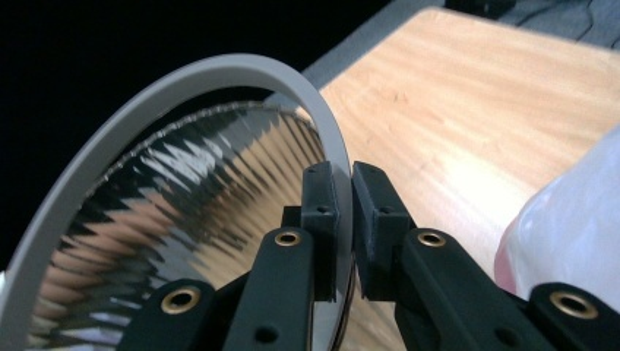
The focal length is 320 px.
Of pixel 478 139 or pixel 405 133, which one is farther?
pixel 405 133

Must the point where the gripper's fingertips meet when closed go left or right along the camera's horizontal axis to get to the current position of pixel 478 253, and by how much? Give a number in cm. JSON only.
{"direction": "right", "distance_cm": 16.7}

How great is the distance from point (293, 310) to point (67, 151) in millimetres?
1321

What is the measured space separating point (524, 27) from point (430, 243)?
1613 mm

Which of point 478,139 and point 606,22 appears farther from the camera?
point 606,22

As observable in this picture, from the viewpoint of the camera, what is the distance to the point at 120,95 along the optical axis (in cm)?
108.3

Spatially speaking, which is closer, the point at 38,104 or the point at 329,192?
the point at 329,192

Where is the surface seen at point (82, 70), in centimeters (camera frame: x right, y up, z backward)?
(-70.8, 33.1, -98.6)

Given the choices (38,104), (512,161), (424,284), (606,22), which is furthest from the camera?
(606,22)

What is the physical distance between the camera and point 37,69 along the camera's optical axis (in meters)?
0.924

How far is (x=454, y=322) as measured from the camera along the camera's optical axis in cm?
5.1

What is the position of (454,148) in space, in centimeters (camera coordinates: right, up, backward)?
(18.8, 3.6, -40.8)

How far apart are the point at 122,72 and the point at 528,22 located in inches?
61.73

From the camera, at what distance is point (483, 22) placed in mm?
516

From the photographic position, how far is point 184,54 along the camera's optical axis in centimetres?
112.6

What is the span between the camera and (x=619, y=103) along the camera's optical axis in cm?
35.3

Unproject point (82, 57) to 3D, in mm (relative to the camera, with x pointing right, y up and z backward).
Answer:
(-696, 365, -968)

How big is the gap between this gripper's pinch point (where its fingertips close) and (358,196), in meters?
0.019

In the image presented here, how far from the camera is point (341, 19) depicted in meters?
1.399

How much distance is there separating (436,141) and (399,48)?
230mm

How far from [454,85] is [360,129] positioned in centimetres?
15.0

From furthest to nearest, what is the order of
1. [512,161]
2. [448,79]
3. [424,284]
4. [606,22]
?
[606,22] > [448,79] > [512,161] > [424,284]

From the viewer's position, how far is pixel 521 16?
4.336 feet

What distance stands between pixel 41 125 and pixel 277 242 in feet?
4.162

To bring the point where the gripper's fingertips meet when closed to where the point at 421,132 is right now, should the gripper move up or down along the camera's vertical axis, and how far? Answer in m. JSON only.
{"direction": "up", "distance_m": 0.070}

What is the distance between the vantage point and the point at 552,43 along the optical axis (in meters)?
0.437

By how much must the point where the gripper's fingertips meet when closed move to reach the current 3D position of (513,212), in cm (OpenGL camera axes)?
(20.8, -3.0, -22.2)
